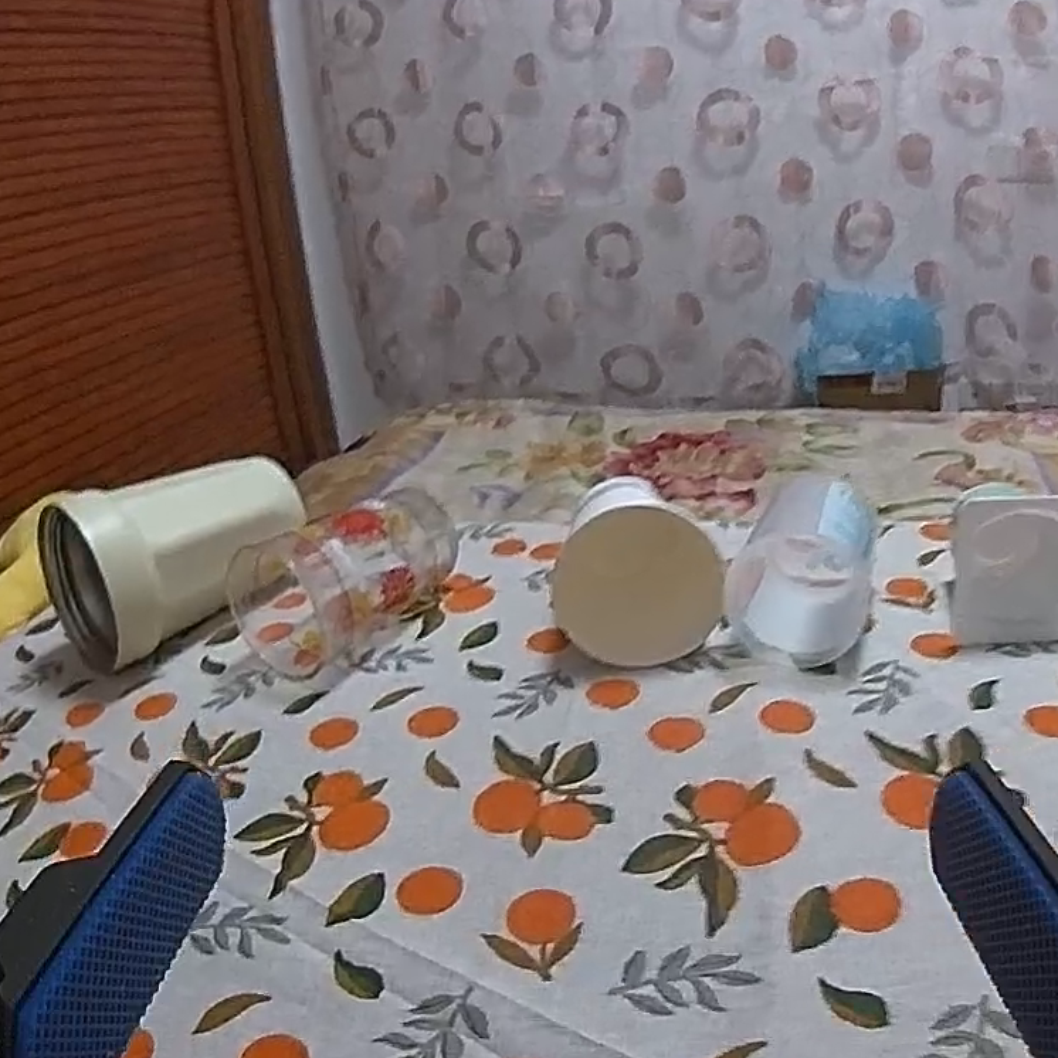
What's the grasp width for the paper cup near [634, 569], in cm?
Roughly 7.3 cm.
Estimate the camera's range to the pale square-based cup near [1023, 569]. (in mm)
Somewhere near 326 mm.
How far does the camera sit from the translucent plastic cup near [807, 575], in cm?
Roughly 33.4 cm.
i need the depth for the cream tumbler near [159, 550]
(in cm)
Around 38.9 cm.
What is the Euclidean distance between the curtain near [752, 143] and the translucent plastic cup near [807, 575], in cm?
Roughly 194.9 cm.
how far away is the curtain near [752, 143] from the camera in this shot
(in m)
Depth: 1.987 m.
